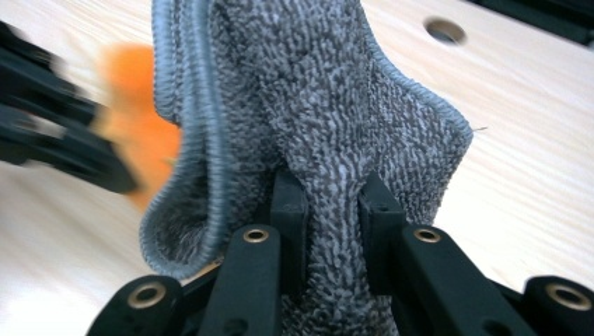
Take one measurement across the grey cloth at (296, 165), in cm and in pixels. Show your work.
True size: about 8.9 cm
Opposite edges: (182, 160), (452, 174)
Size in pixels = sqrt((452 - 182)^2 + (174 - 160)^2) = 270 px
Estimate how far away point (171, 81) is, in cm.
8.8
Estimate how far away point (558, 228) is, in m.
0.23
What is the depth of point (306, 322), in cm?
7.8
